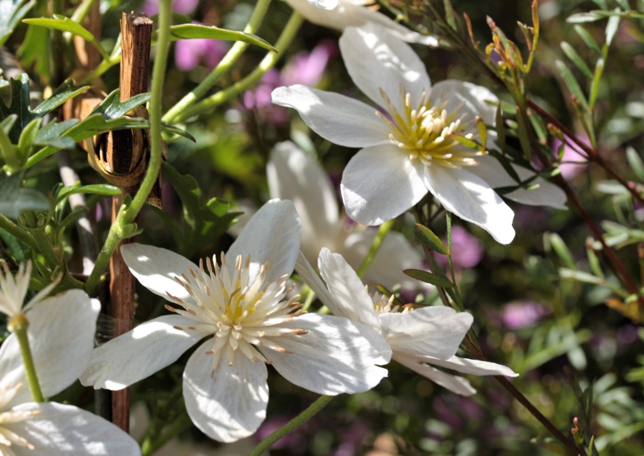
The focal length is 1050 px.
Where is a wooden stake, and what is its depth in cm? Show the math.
Location: (122, 164)
Edges: (118, 425), (134, 12)
Apparent span = √((134 - 118)² + (425 - 12)²) = 413 px
Actual span ≈ 8.5 cm
Distance = focal length · actual span / apparent span = 1050 · 8.5 / 413 = 21.6 cm
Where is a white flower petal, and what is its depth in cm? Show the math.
Location: (139, 352)
Edges: (80, 382), (194, 324)
Apparent span = √((194 - 80)² + (382 - 324)²) = 128 px
Actual span ≈ 2.5 cm
Distance = focal length · actual span / apparent span = 1050 · 2.5 / 128 = 20.5 cm
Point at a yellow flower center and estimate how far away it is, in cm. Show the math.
Location: (238, 309)
Edges: (176, 278), (304, 333)
Apparent span = √((304 - 176)² + (333 - 278)²) = 139 px
Actual span ≈ 2.9 cm
Distance = focal length · actual span / apparent span = 1050 · 2.9 / 139 = 21.9 cm
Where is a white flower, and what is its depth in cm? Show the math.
Location: (238, 331)
Edges: (96, 349), (384, 341)
Apparent span = √((384 - 96)² + (349 - 341)²) = 288 px
Actual span ≈ 6.0 cm
Distance = focal length · actual span / apparent span = 1050 · 6.0 / 288 = 21.9 cm
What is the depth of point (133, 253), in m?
0.22
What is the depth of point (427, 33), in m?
0.26
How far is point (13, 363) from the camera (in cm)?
19.9
